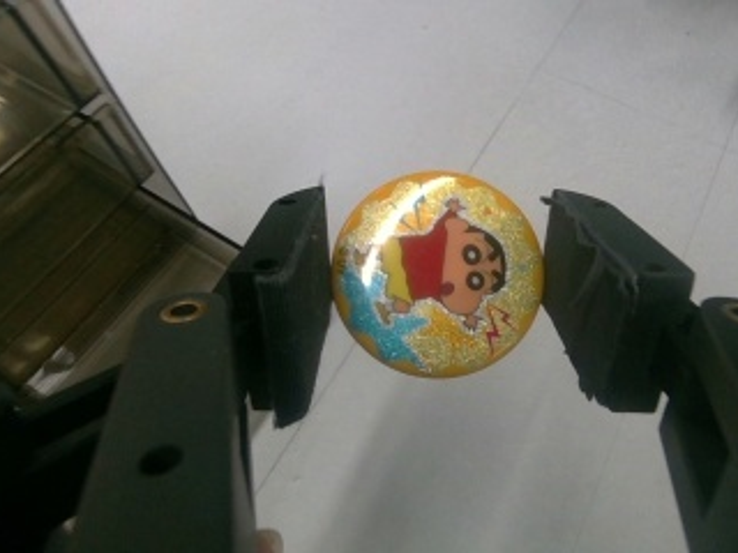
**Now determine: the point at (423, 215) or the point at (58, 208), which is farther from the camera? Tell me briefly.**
Looks like the point at (58, 208).

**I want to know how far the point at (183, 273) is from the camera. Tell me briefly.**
Roughly 19.2 centimetres.

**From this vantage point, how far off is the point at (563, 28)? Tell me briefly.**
Estimated at 24.9 centimetres.

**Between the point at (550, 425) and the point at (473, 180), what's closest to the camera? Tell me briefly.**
the point at (473, 180)

